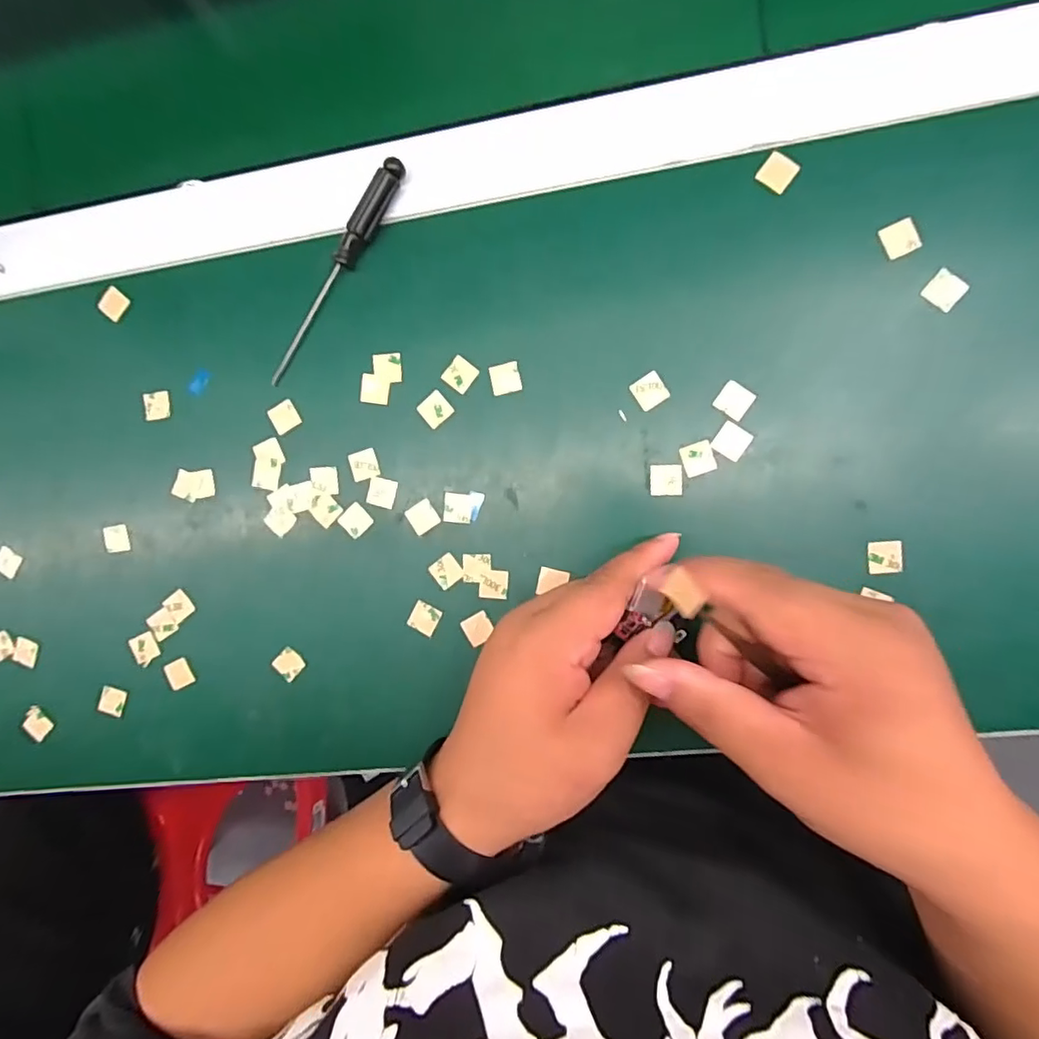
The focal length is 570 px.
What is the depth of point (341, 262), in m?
0.301
